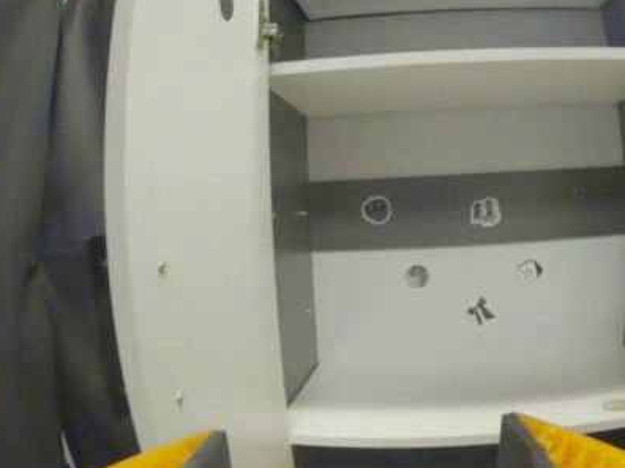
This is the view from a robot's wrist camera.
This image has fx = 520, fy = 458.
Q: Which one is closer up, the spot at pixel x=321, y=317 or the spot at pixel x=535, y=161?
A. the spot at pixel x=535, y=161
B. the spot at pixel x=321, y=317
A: A
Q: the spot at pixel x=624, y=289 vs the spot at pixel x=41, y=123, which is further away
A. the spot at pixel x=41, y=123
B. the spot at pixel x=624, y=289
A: A
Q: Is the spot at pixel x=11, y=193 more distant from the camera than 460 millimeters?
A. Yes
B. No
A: A
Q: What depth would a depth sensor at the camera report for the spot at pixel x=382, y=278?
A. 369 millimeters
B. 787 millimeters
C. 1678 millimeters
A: B
